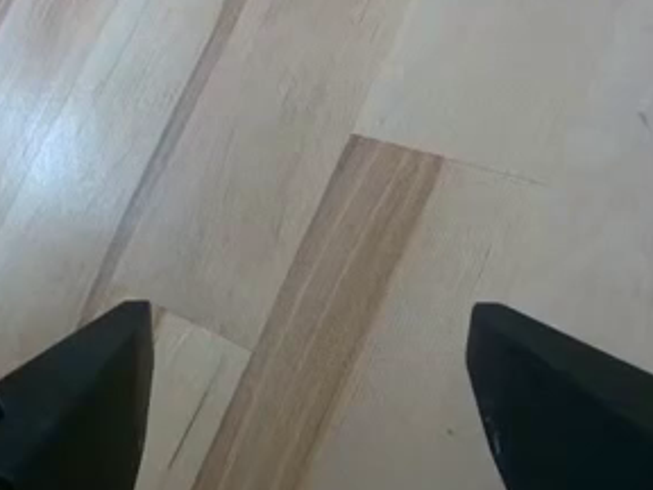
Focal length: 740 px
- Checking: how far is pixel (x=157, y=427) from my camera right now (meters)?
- about 0.160 m
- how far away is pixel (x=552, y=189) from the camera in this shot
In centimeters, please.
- about 14.6 cm
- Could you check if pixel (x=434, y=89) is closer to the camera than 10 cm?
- no
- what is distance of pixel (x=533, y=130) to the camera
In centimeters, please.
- about 15.1 cm
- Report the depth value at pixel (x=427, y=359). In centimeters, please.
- about 14.5 cm
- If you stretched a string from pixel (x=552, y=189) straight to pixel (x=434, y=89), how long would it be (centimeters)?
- about 3.4 cm
